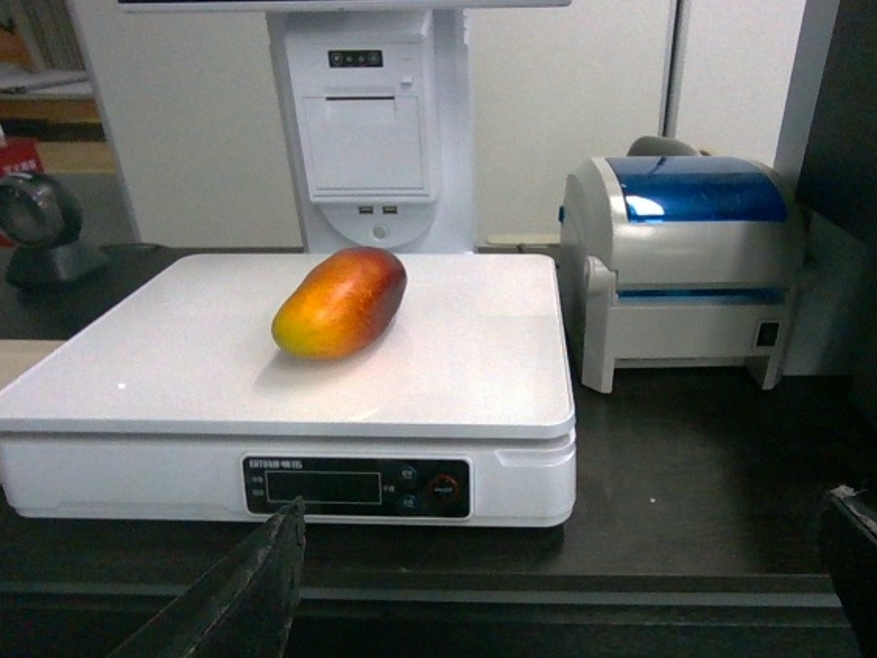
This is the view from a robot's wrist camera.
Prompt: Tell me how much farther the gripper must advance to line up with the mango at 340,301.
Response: Roughly 28.3 cm

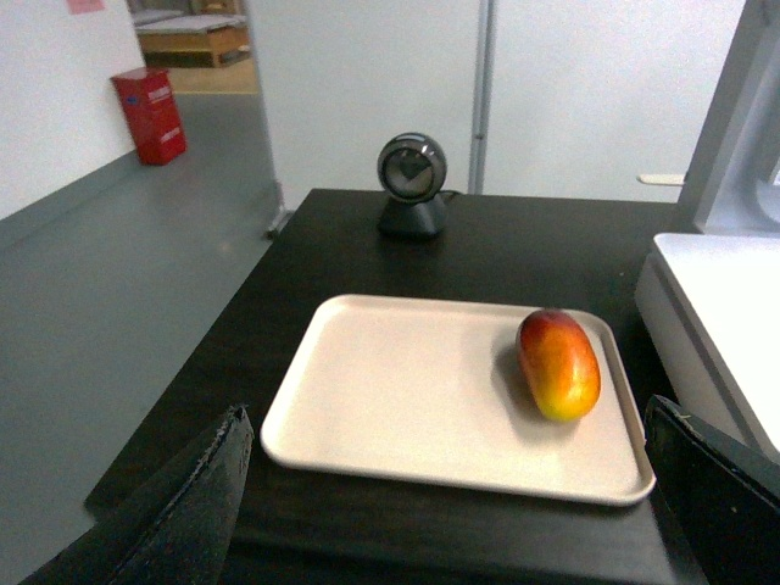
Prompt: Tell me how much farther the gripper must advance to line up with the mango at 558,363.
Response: Roughly 23.2 cm

